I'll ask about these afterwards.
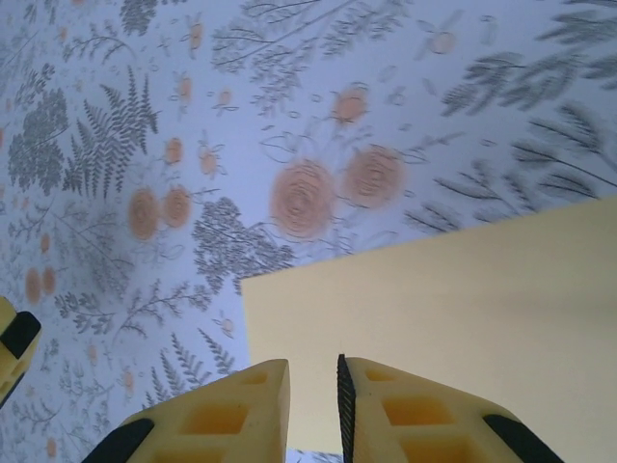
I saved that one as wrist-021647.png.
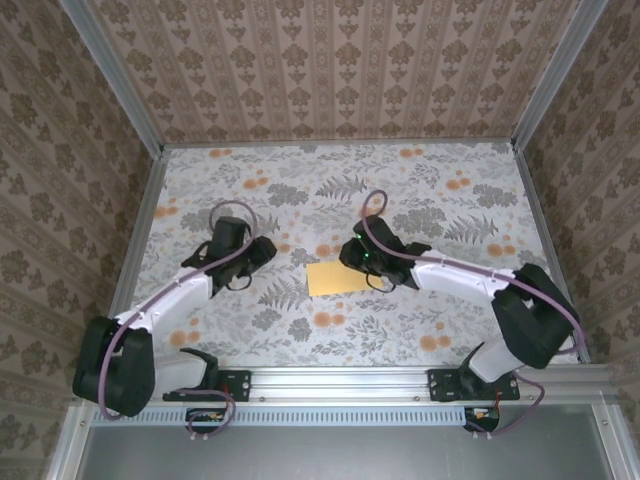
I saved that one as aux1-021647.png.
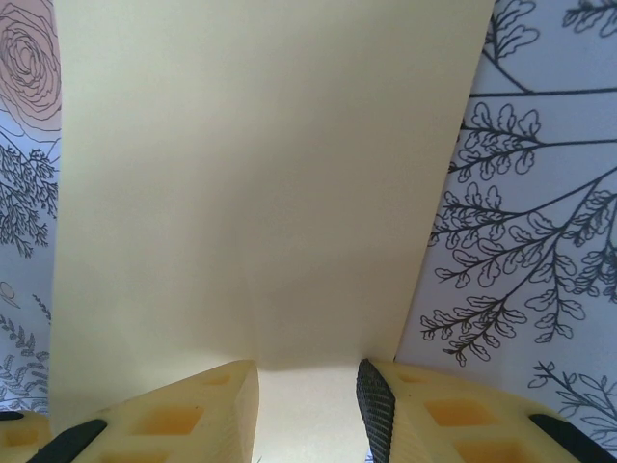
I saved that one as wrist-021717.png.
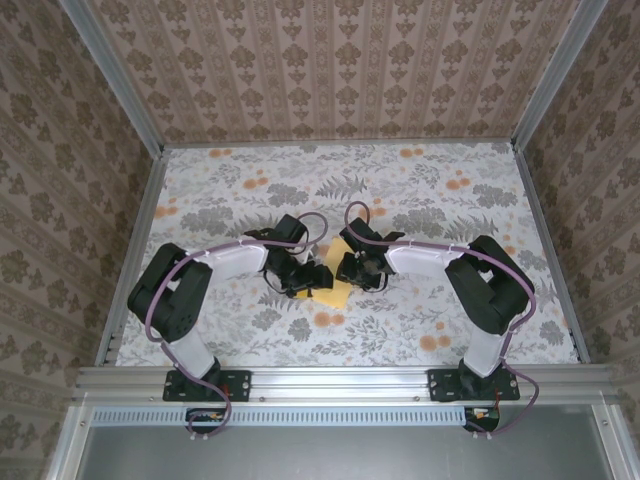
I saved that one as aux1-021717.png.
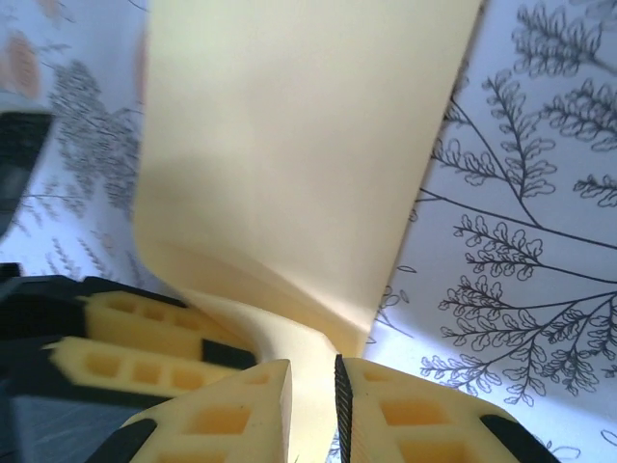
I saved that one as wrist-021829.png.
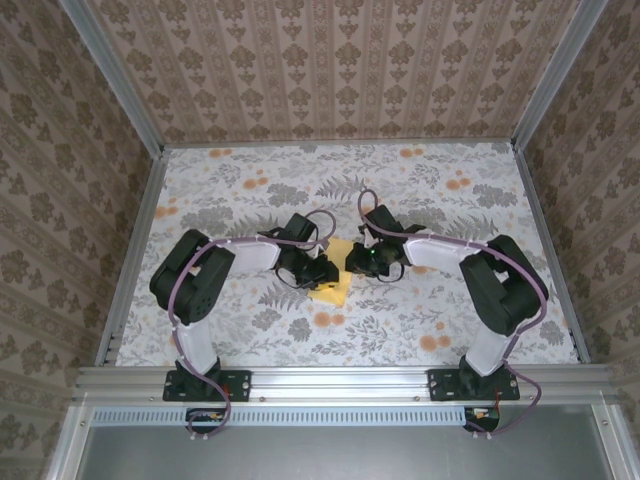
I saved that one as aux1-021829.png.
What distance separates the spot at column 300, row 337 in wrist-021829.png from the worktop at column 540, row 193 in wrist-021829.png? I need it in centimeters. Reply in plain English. It's about 8.2 centimetres.
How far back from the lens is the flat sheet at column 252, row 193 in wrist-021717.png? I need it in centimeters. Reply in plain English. That's 8.5 centimetres.
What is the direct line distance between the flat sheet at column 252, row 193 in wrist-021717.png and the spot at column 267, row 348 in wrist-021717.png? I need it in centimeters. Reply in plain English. Looks like 4.2 centimetres.
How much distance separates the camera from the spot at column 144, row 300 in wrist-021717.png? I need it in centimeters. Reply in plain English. Depth: 11.0 centimetres.
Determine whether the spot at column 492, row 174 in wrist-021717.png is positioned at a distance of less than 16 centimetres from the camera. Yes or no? yes
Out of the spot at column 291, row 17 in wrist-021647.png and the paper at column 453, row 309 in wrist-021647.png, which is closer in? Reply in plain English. It looks like the paper at column 453, row 309 in wrist-021647.png is nearer.
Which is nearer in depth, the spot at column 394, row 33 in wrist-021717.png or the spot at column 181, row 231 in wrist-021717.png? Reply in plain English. Pretty sure it's the spot at column 394, row 33 in wrist-021717.png.
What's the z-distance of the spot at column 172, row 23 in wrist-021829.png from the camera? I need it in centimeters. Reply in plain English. Around 11.8 centimetres.
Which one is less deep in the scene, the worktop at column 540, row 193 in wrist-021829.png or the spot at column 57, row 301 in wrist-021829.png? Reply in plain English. The nearer one is the worktop at column 540, row 193 in wrist-021829.png.
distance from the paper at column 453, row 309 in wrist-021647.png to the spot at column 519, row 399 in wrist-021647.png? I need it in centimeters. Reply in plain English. Approximately 4.0 centimetres.
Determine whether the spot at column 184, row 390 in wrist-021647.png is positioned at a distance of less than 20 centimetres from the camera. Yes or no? no
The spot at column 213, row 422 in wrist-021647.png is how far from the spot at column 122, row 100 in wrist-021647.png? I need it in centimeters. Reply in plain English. 30.2 centimetres
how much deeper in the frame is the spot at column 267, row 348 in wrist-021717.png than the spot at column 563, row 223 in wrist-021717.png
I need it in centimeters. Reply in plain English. Around 3.5 centimetres deeper.
